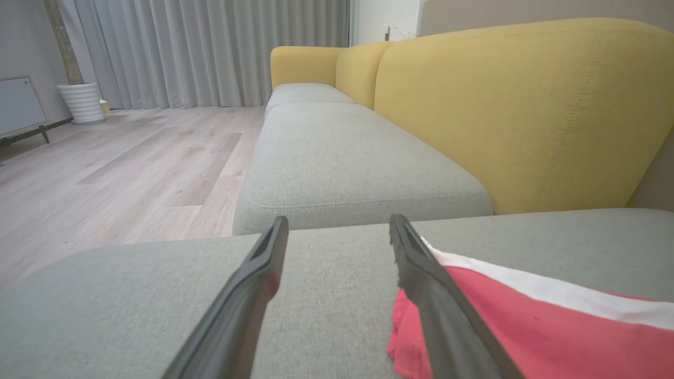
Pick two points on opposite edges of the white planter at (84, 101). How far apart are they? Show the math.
True size ≈ 27.6 cm
Edges: (68, 106), (98, 98)
Apparent size = √((98 - 68)² + (106 - 98)²) = 31 px
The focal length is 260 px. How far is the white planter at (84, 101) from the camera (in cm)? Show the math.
Distance = focal length · true size / apparent size = 260 · 27.6 / 31 = 231.5 cm
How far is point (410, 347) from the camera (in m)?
0.178
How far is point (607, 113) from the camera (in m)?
0.432
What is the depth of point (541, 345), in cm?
17.1
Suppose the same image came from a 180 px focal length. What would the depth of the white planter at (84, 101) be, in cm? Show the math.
Distance = focal length · true size / apparent size = 180 · 27.6 / 31 = 160.3 cm
